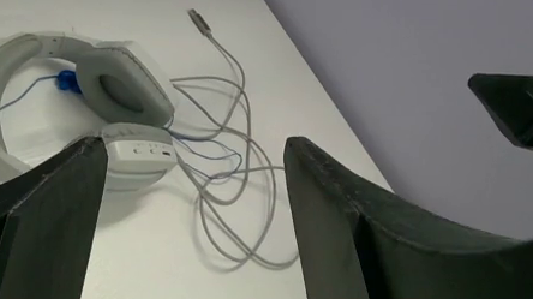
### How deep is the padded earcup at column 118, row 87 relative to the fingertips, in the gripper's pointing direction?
~24.3 centimetres

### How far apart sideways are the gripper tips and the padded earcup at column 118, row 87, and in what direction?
left 9.3 centimetres

